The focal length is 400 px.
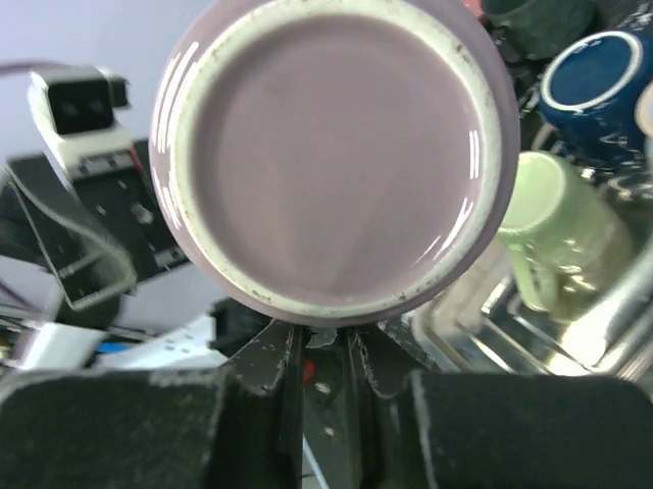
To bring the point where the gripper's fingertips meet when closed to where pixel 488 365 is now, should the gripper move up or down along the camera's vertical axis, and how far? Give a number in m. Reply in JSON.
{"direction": "down", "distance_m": 0.094}

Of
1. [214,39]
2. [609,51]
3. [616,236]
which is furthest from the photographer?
[616,236]

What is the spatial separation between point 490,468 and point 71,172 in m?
0.309

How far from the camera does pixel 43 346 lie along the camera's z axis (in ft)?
1.345

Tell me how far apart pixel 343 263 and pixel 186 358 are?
46.1cm

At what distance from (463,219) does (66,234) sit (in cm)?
25.2

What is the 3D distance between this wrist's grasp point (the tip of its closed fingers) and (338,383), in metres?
0.397

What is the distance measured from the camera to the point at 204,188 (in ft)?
0.275

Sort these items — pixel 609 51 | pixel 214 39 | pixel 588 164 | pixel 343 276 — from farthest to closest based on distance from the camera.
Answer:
pixel 588 164 → pixel 609 51 → pixel 343 276 → pixel 214 39

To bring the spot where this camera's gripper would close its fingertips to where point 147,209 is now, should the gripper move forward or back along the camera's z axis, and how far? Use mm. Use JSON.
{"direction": "forward", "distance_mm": 139}

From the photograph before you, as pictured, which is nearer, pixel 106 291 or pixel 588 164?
pixel 106 291

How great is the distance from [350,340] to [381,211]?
0.033m

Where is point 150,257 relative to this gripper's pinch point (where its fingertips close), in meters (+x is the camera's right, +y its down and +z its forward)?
(-0.126, -0.013, 0.133)

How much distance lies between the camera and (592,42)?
32.3cm

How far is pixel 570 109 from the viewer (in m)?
0.318

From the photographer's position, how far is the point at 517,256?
324 millimetres

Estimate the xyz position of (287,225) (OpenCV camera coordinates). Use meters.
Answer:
(-0.010, -0.005, 0.089)

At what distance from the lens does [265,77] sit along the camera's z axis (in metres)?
0.078

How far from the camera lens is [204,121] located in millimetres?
79

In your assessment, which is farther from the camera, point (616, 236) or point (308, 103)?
point (616, 236)

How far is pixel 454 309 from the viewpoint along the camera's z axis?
43.3cm

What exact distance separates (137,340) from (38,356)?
0.300m

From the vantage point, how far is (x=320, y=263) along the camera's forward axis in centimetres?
9.2

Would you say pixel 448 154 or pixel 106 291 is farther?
pixel 106 291

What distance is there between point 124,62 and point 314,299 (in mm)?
648

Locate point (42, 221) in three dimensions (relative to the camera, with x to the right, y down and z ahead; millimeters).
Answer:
(-177, -17, 242)

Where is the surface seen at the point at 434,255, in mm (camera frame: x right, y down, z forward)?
(24, 1, 92)
